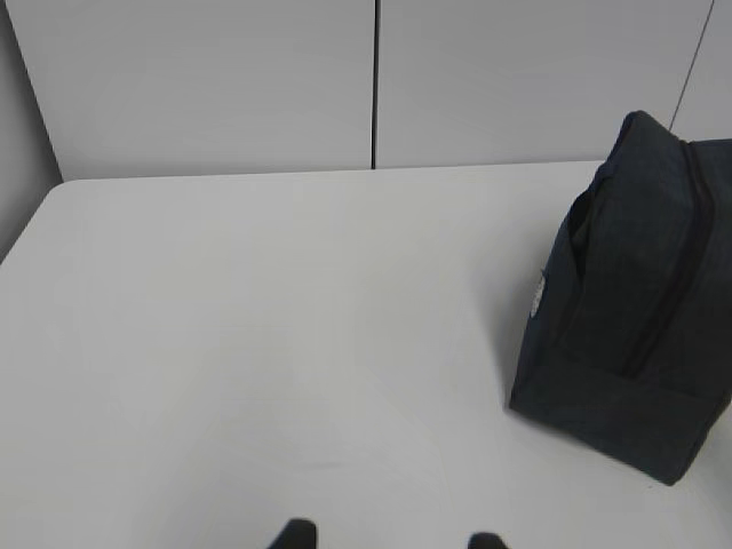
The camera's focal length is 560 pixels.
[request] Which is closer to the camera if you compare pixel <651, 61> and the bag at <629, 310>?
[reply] The bag at <629, 310>
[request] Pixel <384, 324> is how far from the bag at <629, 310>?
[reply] 197mm
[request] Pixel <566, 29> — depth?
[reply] 618mm
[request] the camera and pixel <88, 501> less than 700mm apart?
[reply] Yes
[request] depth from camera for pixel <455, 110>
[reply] 663mm
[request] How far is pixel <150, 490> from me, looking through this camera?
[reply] 352mm
